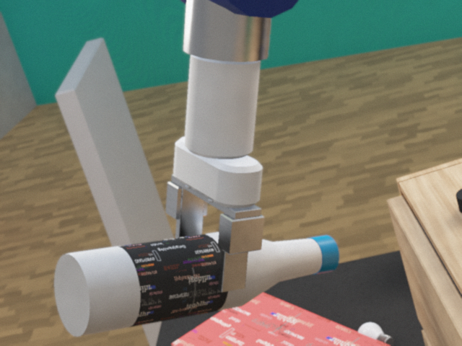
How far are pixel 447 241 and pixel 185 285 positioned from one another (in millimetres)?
211

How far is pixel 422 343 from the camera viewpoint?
125.5 centimetres

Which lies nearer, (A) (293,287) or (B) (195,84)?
(B) (195,84)

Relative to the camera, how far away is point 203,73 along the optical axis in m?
0.833

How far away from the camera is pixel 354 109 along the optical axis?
418.8cm

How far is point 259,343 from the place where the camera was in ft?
4.167

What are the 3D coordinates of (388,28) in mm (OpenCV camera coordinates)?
(621, -572, 4620)

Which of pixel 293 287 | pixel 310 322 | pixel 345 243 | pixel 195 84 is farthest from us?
pixel 345 243

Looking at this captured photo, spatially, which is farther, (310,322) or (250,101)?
(310,322)

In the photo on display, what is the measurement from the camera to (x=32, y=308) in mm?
3512

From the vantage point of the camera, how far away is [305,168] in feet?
12.645

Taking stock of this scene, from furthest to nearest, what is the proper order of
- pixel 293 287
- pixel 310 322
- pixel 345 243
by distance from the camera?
pixel 345 243
pixel 293 287
pixel 310 322

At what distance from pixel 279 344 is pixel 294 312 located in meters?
0.061

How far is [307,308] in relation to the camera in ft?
4.552

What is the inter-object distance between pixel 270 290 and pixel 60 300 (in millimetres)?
623

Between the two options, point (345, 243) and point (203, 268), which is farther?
point (345, 243)

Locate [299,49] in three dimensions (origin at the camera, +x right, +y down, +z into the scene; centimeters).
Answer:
(28.0, -50.7, 478.7)

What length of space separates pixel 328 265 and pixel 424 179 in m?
0.153

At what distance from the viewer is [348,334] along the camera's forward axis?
4.050 ft

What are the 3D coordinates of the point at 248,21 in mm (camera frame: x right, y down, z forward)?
(12, -106, 815)

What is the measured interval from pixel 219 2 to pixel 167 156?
11.518 ft

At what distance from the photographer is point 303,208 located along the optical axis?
141.26 inches

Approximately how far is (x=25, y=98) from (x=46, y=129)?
0.338 metres
